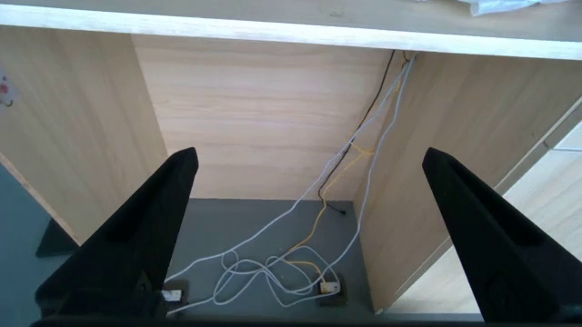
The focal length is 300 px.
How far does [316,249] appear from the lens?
1.28 meters

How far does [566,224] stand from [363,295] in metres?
0.74

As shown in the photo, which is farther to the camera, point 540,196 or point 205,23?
point 540,196

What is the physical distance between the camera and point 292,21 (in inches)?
9.22

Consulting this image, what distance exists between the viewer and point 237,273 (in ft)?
3.93

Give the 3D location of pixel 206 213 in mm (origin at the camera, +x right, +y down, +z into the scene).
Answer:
(-377, 198, 1358)

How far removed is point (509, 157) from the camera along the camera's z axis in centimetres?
54.1

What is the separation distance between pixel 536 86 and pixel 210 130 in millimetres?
933

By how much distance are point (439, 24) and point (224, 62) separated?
75.9 cm

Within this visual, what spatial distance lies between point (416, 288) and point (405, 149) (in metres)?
0.42

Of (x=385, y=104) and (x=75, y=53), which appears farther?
(x=385, y=104)

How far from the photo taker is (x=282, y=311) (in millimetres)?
1126

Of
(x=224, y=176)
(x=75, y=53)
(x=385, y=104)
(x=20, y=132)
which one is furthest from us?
(x=224, y=176)

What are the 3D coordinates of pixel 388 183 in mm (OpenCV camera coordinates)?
(339, 45, 1040)

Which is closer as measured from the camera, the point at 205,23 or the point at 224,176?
the point at 205,23

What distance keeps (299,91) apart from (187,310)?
88.3cm

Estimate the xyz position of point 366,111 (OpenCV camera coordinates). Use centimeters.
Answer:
(26.8, -20.7, 105.8)

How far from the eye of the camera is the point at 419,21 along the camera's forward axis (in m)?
0.27

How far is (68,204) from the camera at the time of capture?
2.087 ft

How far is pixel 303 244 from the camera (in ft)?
4.22

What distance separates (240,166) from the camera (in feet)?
4.13

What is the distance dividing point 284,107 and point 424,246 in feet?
2.02

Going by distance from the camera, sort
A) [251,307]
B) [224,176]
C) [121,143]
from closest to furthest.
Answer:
[121,143] → [251,307] → [224,176]
